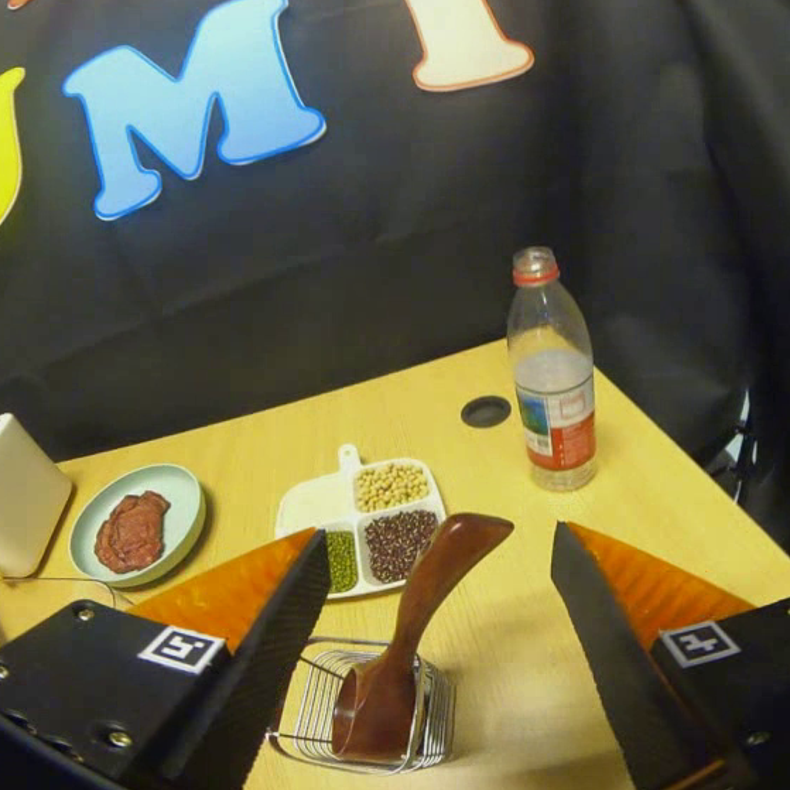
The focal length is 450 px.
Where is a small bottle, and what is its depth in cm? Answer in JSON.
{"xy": [550, 344], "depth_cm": 27.7}
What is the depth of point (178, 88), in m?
0.429
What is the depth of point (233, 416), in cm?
61.5
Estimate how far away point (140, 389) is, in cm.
57.5
